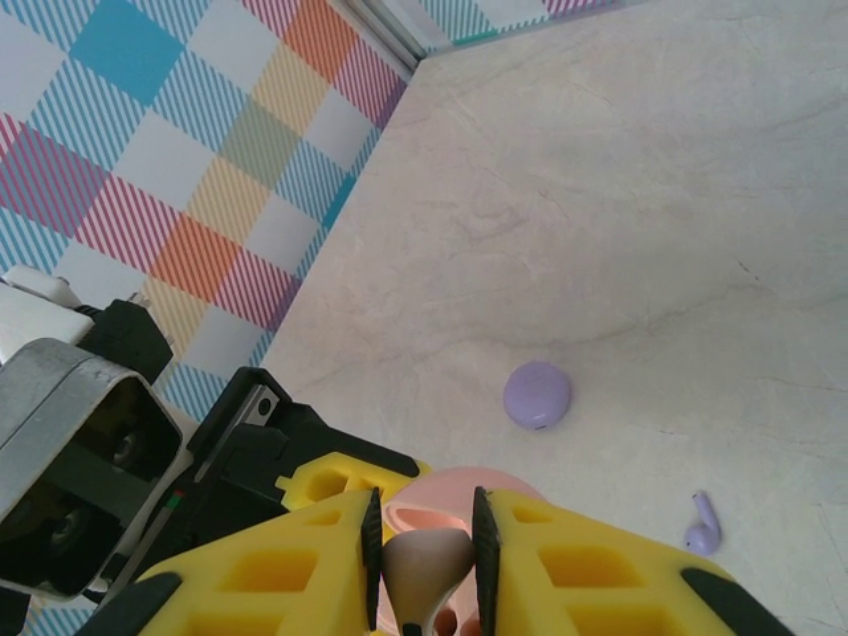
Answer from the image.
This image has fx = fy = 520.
Q: Project the centers of the round purple disc and the purple earbud near <705, 535> onto the image's horizontal axis. Which end of the resulting interval, left or right, comes from the purple earbud near <705, 535>?
a. left
b. right
A: b
Q: Would a hand coming straight in from the left edge of the frame pass the round purple disc's horizontal position before reaching the purple earbud near <705, 535>'s?
a. no
b. yes
A: b
Q: If the items were listed from top to bottom as they appear in the image, would the round purple disc come after the purple earbud near <705, 535>?
a. no
b. yes
A: a
